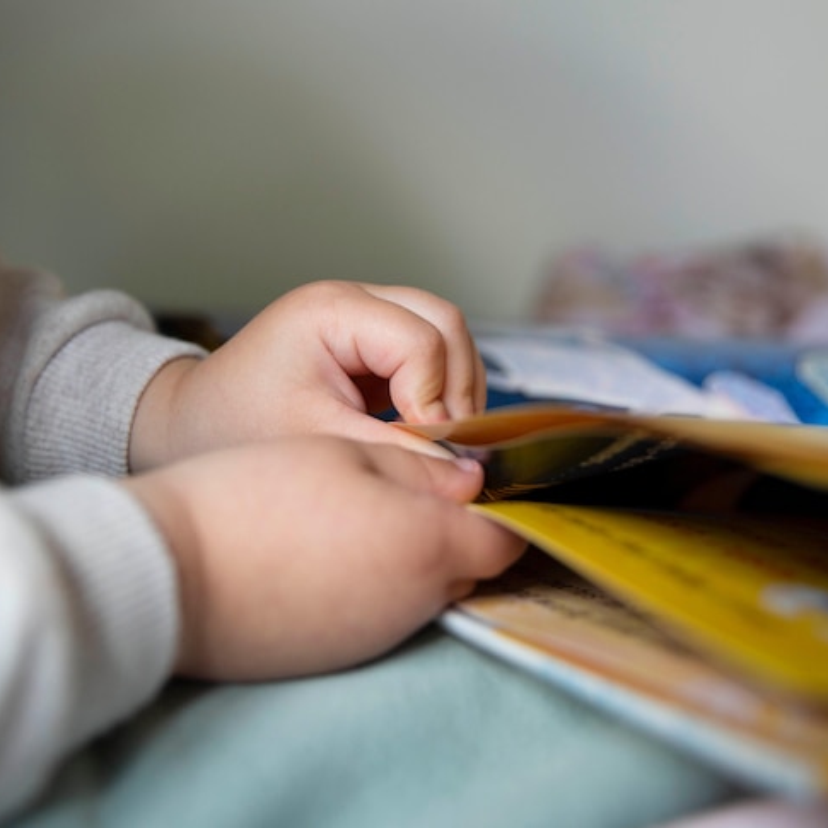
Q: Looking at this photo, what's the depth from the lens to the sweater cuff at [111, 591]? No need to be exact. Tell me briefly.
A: 35 centimetres.
